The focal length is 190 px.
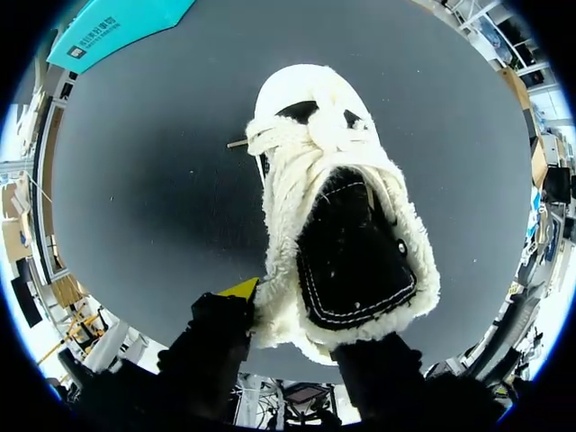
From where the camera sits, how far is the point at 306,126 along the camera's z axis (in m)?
0.087

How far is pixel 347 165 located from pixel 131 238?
0.245m

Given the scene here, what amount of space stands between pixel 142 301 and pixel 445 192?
41.4 cm

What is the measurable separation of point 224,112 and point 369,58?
16.9 cm

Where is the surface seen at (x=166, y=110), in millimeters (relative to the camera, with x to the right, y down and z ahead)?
(-135, -110, 154)

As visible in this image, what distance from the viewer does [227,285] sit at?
0.177 meters

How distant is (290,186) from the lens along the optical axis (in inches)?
3.18

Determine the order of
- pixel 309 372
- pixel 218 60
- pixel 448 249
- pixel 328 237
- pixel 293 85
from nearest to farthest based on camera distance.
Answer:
pixel 328 237
pixel 293 85
pixel 218 60
pixel 448 249
pixel 309 372

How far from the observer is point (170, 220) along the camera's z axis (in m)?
0.169

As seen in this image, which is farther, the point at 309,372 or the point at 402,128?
the point at 309,372

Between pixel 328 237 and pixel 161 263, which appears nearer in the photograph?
pixel 328 237

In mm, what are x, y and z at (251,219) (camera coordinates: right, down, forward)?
(-34, 7, 168)

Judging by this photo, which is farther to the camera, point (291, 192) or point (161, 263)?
point (161, 263)

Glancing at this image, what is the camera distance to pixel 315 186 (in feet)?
0.263

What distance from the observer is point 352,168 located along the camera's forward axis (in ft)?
0.273

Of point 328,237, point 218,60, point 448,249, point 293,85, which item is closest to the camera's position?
point 328,237

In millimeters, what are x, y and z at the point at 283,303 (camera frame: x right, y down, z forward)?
(-3, 43, 81)

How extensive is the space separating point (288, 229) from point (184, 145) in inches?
5.91

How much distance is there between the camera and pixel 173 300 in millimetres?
182

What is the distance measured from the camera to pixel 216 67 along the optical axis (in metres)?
0.148

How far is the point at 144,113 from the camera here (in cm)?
15.3

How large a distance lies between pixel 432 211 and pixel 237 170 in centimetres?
20.6

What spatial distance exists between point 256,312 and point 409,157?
0.188 m
